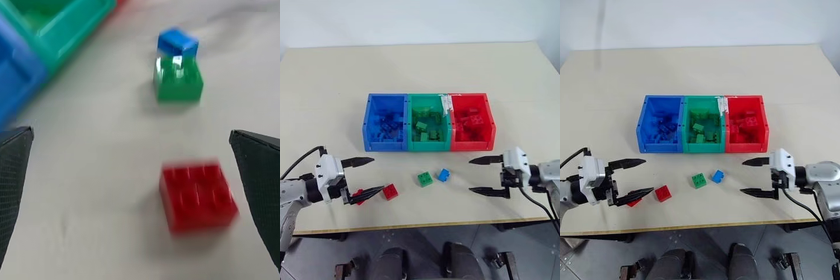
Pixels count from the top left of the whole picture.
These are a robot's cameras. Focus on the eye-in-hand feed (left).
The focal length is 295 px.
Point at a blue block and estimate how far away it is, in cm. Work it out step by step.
Location: (177, 41)
Endpoints: (158, 41), (198, 42)
Size in pixels = √((198 - 158)² + (42 - 41)²) = 40 px
Actual size ≈ 3.5 cm
Depth = focal length · actual size / size in pixels = 295 · 3.5 / 40 = 25.8 cm
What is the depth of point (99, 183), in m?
0.171
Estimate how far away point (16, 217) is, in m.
0.084
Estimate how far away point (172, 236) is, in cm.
14.6
